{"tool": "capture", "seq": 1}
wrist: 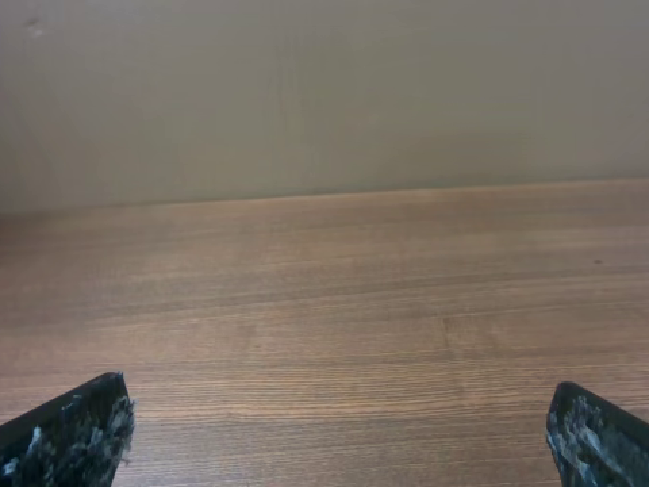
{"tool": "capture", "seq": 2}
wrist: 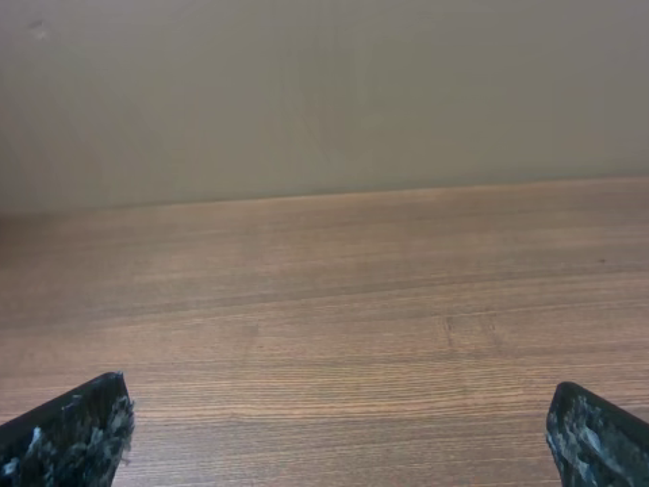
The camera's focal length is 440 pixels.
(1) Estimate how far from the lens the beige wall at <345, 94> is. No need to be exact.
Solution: The depth is 57 cm.
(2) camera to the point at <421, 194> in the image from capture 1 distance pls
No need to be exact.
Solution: Approximately 60 cm.
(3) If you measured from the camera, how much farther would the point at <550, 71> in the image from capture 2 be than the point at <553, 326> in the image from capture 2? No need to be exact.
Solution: The gap is 20 cm.
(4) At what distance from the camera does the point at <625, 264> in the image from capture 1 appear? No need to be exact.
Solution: Estimated at 42 cm.
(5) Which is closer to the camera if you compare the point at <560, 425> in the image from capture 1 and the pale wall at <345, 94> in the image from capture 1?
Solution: That's the point at <560, 425> in the image from capture 1.
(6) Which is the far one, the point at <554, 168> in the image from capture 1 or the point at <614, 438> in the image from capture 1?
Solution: The point at <554, 168> in the image from capture 1, I'd say.
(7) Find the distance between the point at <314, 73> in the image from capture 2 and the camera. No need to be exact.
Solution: Estimated at 56 cm.
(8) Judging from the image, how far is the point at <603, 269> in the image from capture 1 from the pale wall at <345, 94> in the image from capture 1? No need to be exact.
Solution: Approximately 37 cm.
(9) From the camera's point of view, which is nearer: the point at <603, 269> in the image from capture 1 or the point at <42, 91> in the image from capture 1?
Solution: That would be the point at <603, 269> in the image from capture 1.
